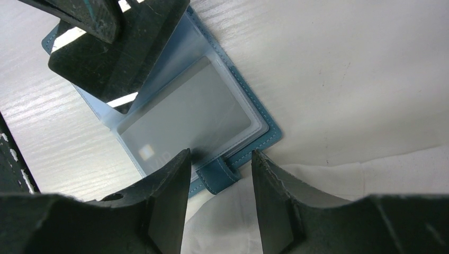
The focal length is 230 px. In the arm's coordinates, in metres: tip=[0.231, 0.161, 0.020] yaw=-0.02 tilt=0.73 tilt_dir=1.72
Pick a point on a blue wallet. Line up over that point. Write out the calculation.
Blue wallet: pixel (218, 174)
Where the gripper would land: (221, 153)
Offset right in the image ≈ -0.002 m
Offset up in the image ≈ -0.015 m
Image right, in the arm's axes = (cos(yaw), sin(yaw)) = (cos(-0.02), sin(-0.02)) = (1.000, -0.020)
Image up, in the arm's axes = (-sin(yaw), cos(yaw)) = (0.020, 1.000)
Move = offset right * image right + offset up * image up = -0.002 * (1.000, -0.020) + (-0.015) * (0.020, 1.000) = (-0.002, -0.015) m
Target = tip + move = (0.231, 0.161) + (-0.002, -0.015) = (0.229, 0.146) m
Distance to move = sqrt((-0.002)^2 + (-0.015)^2) = 0.015 m
Lined up to begin with (within 0.02 m)? 0.015 < 0.02, so yes
